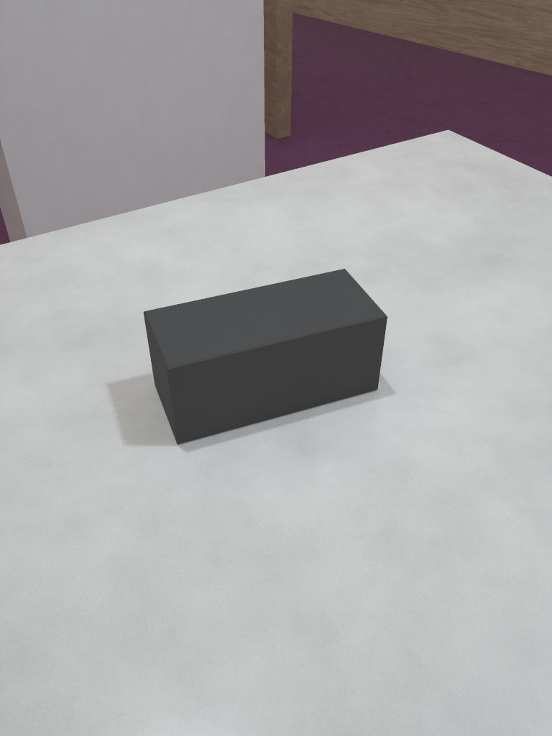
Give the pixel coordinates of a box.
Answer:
[264, 352]

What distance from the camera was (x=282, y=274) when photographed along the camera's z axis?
42.0cm

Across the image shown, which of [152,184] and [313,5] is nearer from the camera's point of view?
[152,184]

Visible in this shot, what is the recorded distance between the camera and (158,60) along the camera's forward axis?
124.9 cm

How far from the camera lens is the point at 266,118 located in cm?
226.5

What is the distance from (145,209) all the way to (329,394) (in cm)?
24.4

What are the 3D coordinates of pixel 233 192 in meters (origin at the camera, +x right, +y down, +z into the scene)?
(-0.033, -0.136, 0.511)

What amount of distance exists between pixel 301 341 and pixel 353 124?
7.428 feet

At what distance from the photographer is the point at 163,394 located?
0.311 m

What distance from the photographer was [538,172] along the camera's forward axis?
1.774 ft

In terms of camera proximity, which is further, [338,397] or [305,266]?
[305,266]

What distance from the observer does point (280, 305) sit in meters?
0.311

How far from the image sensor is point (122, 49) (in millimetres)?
1204

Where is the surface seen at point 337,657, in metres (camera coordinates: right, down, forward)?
(0.021, 0.101, 0.230)

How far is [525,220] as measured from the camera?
47.7 centimetres

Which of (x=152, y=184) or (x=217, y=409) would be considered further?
(x=152, y=184)

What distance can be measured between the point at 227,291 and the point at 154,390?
0.097 metres

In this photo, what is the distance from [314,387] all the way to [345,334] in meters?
0.031
